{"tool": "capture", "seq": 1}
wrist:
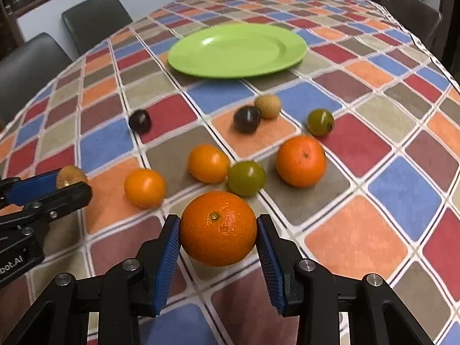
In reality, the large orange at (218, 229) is 3.6 centimeters wide.
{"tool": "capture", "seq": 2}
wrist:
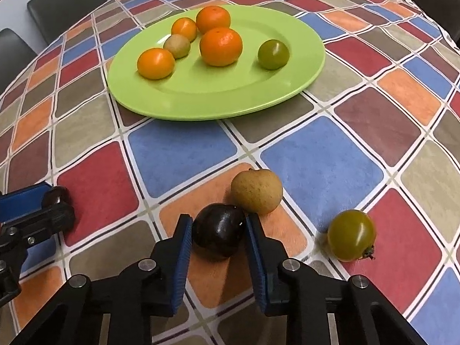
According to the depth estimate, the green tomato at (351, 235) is 9.8 centimeters from the camera.
